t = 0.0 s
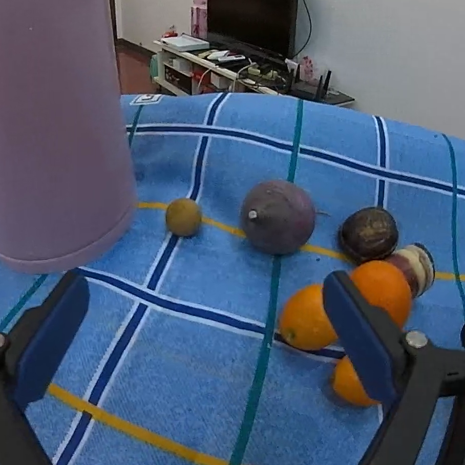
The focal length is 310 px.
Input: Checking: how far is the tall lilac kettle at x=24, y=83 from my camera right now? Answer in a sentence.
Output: The depth is 132 millimeters.
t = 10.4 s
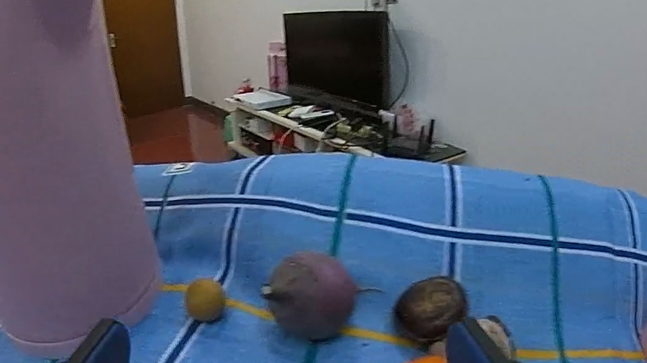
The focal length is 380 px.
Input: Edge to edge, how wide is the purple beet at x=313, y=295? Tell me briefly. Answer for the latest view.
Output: 49 millimeters wide.
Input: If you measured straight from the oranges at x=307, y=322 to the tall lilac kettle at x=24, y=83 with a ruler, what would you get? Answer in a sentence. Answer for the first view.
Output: It's about 188 millimeters.
